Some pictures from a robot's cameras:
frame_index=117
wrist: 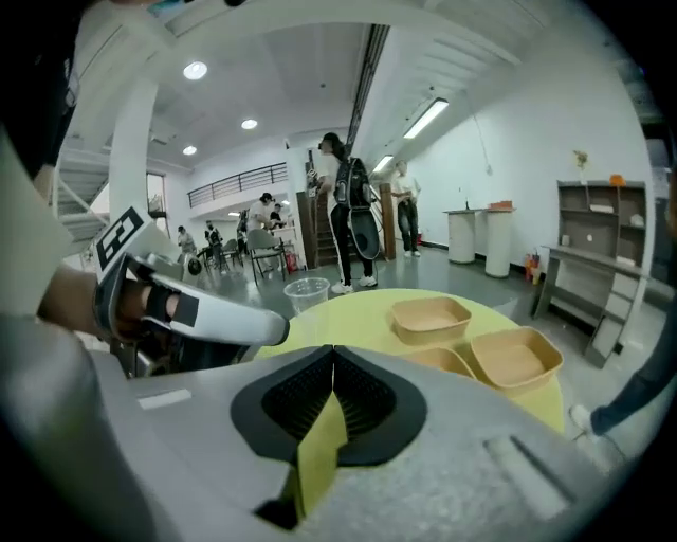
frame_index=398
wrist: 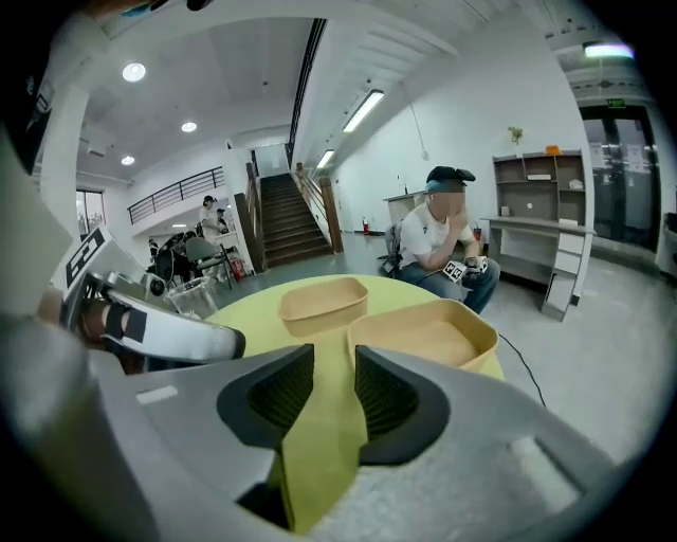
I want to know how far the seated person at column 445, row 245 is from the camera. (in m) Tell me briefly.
Estimated at 0.73 m.
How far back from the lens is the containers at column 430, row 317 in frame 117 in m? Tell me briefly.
Close to 0.36 m.
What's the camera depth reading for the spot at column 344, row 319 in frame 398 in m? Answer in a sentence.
I'd say 0.27 m.
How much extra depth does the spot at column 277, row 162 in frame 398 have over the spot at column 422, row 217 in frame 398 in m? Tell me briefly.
Around 5.00 m deeper.
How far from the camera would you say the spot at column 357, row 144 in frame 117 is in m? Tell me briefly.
Close to 3.22 m.
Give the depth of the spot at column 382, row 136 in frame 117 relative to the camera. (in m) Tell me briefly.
Approximately 2.67 m.
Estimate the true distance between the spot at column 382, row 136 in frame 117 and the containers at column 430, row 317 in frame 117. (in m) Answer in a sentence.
They're about 3.70 m apart.
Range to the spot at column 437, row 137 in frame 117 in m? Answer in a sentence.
The depth is 2.16 m.
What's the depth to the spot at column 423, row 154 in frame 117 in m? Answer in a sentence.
The depth is 2.72 m.
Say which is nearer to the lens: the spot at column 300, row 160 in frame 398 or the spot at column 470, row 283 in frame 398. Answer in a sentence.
The spot at column 470, row 283 in frame 398 is nearer the lens.
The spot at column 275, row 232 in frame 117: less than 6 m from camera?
Yes
